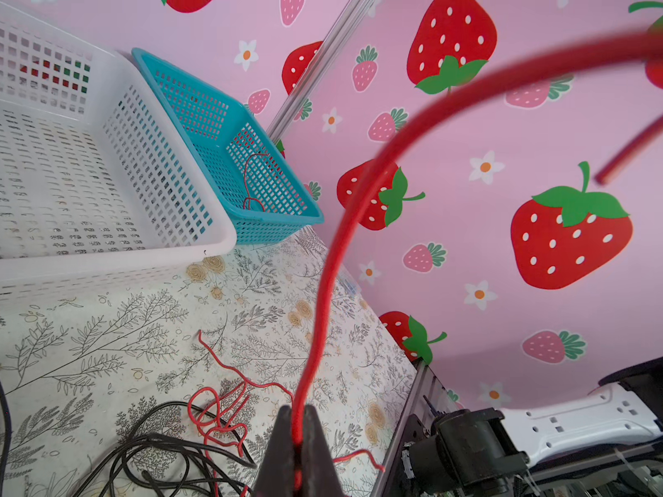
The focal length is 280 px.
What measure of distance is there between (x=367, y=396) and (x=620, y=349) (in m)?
0.485

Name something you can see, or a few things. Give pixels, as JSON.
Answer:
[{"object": "red cable", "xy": [324, 280]}, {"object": "thin red wire", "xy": [246, 176]}]

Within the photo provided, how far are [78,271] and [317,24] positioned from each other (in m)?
0.753

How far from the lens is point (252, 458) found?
0.276m

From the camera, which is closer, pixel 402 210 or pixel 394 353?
pixel 394 353

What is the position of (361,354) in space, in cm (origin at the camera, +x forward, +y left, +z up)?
(54.7, -5.4, -19.5)

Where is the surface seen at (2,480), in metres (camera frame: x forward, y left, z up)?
(0.148, 0.213, -0.140)

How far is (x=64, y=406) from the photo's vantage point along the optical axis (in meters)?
0.191

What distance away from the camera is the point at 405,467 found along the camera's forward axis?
1.368 ft

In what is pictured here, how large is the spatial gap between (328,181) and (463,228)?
35.8 cm

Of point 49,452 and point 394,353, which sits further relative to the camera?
point 394,353

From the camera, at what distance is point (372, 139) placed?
0.738 m

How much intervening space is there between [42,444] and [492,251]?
740mm

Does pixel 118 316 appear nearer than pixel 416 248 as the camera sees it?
Yes

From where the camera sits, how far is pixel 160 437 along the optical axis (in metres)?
0.222

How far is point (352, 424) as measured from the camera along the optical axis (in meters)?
0.414

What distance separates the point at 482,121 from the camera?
2.088 ft

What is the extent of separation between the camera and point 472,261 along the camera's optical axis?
0.665m
